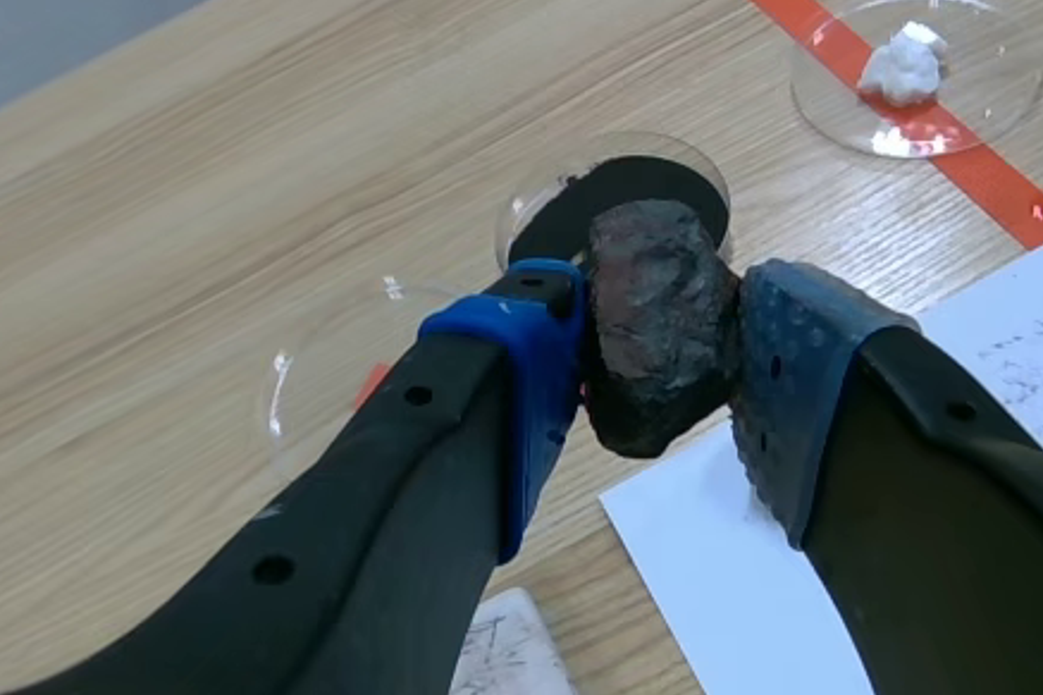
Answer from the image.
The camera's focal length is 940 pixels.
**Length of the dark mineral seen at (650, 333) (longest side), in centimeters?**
I make the dark mineral seen at (650, 333) about 3.5 centimeters.

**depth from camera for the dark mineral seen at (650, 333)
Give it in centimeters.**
It's about 12.1 centimeters away.

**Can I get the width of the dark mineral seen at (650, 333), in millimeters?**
21 millimeters

